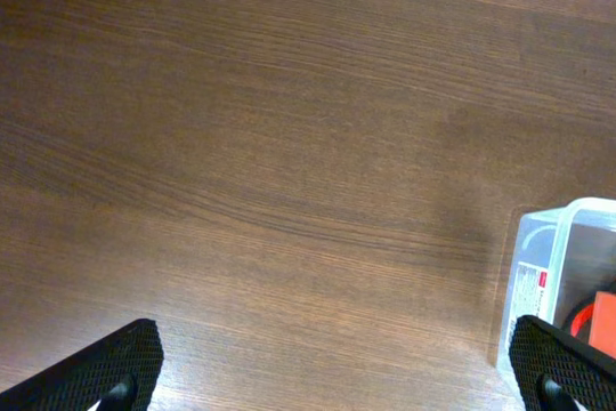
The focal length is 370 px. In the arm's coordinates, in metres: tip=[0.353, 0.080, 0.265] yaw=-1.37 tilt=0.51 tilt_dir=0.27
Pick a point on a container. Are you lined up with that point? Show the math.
Container: at (580, 241)
Where the gripper would land: (348, 254)
Offset right in the image ≈ 0.229 m
Offset up in the image ≈ 0.015 m
Image right, in the arm's axes = (cos(yaw), sin(yaw)) = (cos(-1.37), sin(-1.37)) = (0.199, -0.980)
Image up, in the arm's axes = (-sin(yaw), cos(yaw)) = (0.980, 0.199)
Move = offset right × image right + offset up × image up = 0.229 × (0.199, -0.980) + 0.015 × (0.980, 0.199) = (0.060, -0.221) m
Target = tip + move = (0.353, 0.080) + (0.060, -0.221) = (0.413, -0.141) m
Distance to move = √(0.060² + (-0.221)²) = 0.229 m
Lined up (within 0.02 m)? 0.229 ≥ 0.02, so no
